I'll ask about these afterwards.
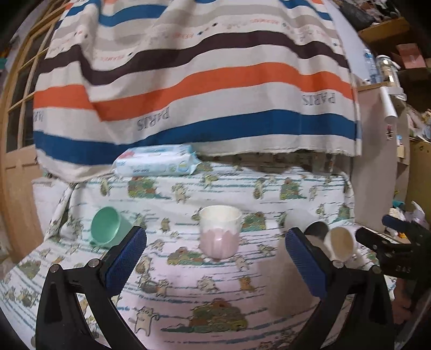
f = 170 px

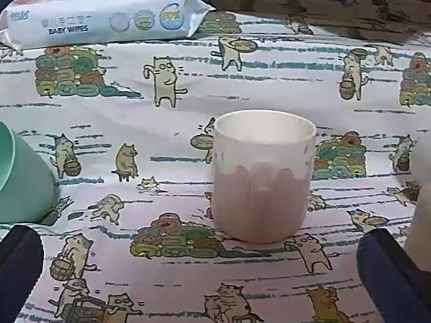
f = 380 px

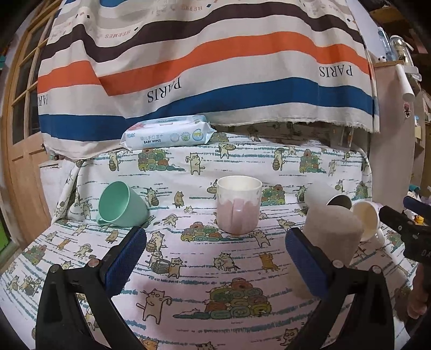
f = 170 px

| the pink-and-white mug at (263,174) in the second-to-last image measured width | 0.076 meters |
